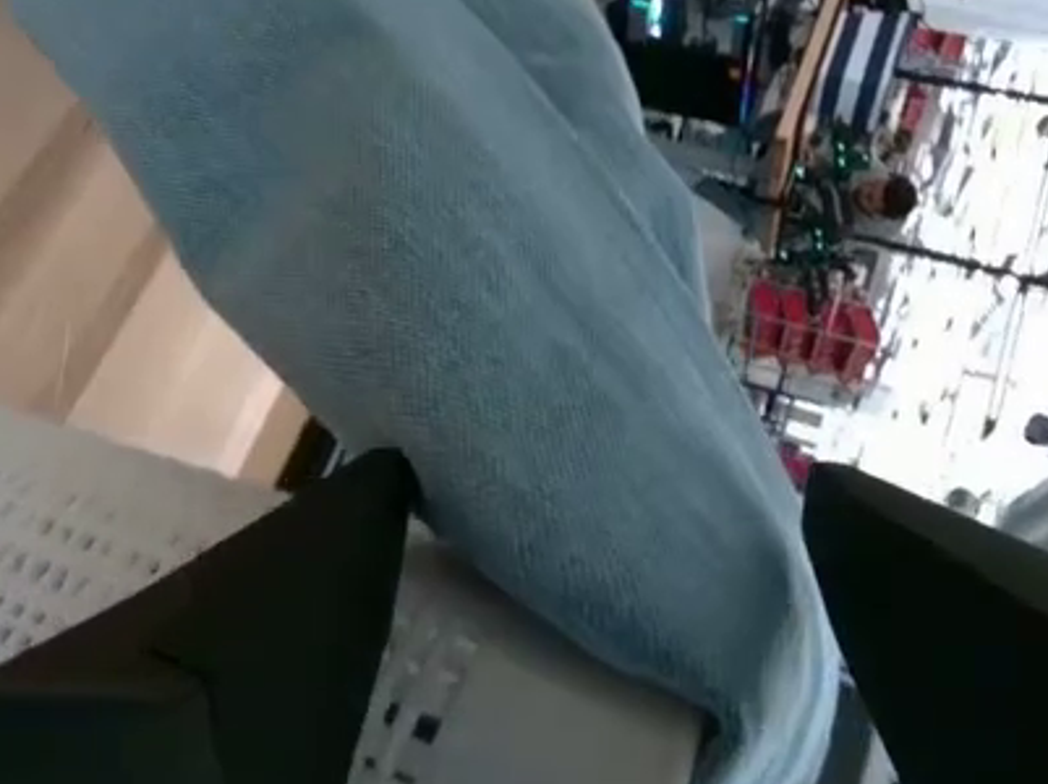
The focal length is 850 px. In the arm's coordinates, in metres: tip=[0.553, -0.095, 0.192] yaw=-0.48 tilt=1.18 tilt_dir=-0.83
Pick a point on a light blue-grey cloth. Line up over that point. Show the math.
Light blue-grey cloth: pixel (333, 50)
Spot straight below the gripper: (588, 509)
Offset right in the image: about 0.033 m, ignoring height (the point only appears left of the landing spot because of the viewpoint)
Offset up in the image: about 0.041 m
Image right, in the arm's axes = (cos(yaw), sin(yaw)) = (cos(-0.48), sin(-0.48)) = (0.887, -0.462)
Image up, in the arm's axes = (-sin(yaw), cos(yaw)) = (0.462, 0.887)
Move = offset right * image right + offset up * image up = 0.033 * (0.887, -0.462) + 0.041 * (0.462, 0.887) = (0.048, 0.021) m
Goal = tip + move = (0.553, -0.095) + (0.048, 0.021) = (0.601, -0.074) m
Distance to move = sqrt(0.048^2 + 0.021^2) = 0.052 m
Lined up already (within 0.02 m)? 0.052 >= 0.02, so no
